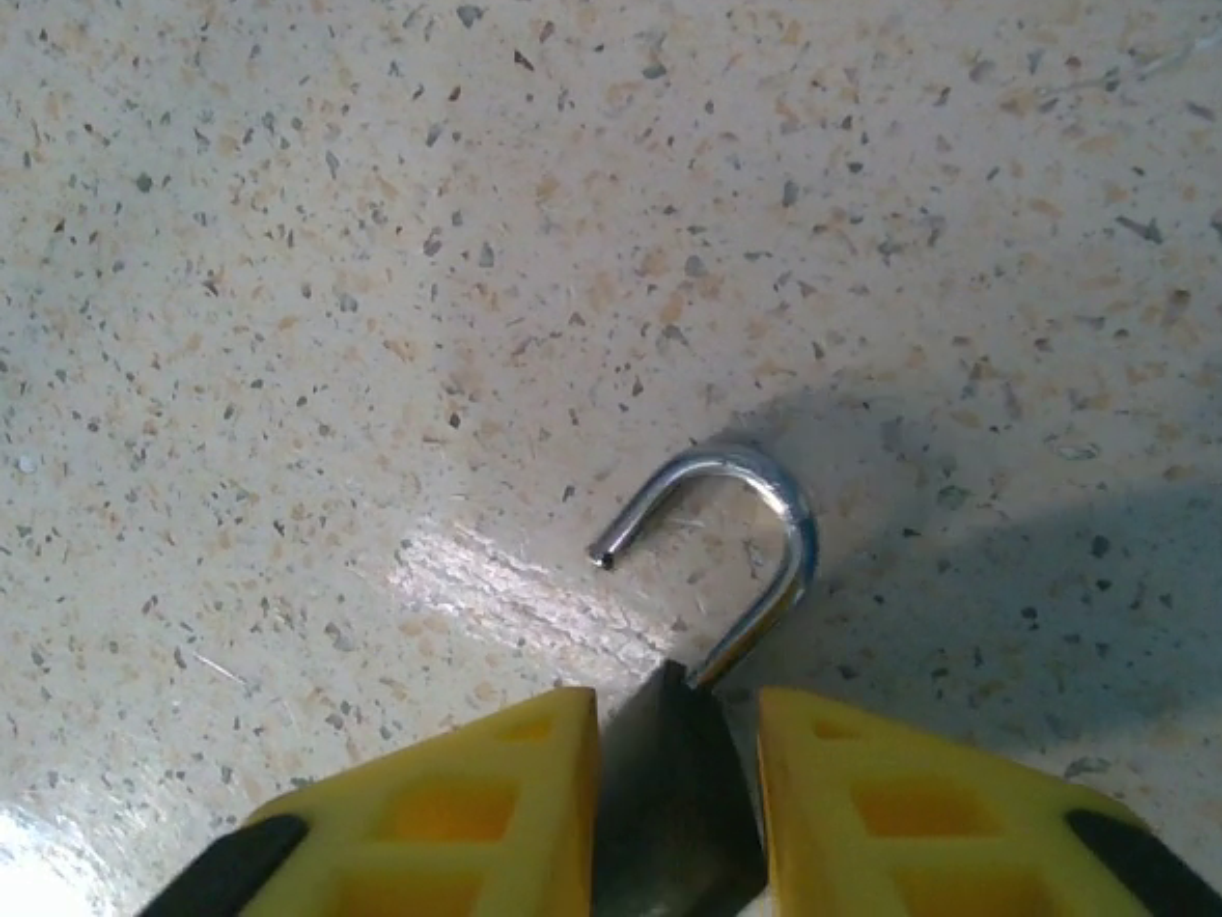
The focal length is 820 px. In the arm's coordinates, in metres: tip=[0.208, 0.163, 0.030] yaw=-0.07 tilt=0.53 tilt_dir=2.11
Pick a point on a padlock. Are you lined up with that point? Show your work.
Padlock: at (679, 853)
Spot straight below the gripper: (725, 672)
Offset right in the picture: about 0.000 m
Offset up in the picture: about -0.016 m
Picture right, in the arm's axes = (cos(yaw), sin(yaw)) = (cos(-0.07), sin(-0.07)) = (0.998, -0.070)
Picture up, in the arm's axes = (-sin(yaw), cos(yaw)) = (0.070, 0.998)
Move = offset right * picture right + offset up * picture up = 0.000 * (0.998, -0.070) + (-0.016) * (0.070, 0.998) = (-0.001, -0.016) m
Target = tip + move = (0.208, 0.163) + (-0.001, -0.016) = (0.207, 0.147) m
Length of the move = sqrt((-0.001)^2 + (-0.016)^2) = 0.016 m
Lined up (within 0.02 m)? 0.016 < 0.02, so yes
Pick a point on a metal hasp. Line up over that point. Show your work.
Metal hasp: at (739, 461)
Spot straight below the gripper: (725, 672)
Offset right in the picture: about 0.003 m
Offset up in the picture: about 0.029 m
Picture right, in the arm's axes = (cos(yaw), sin(yaw)) = (cos(-0.07), sin(-0.07)) = (0.998, -0.070)
Picture up, in the arm's axes = (-sin(yaw), cos(yaw)) = (0.070, 0.998)
Move = offset right * picture right + offset up * picture up = 0.003 * (0.998, -0.070) + 0.029 * (0.070, 0.998) = (0.005, 0.029) m
Target = tip + move = (0.208, 0.163) + (0.005, 0.029) = (0.213, 0.192) m
Length of the move = sqrt(0.005^2 + 0.029^2) = 0.029 m
Lined up before the move (within 0.02 m)? 0.029 >= 0.02, so no
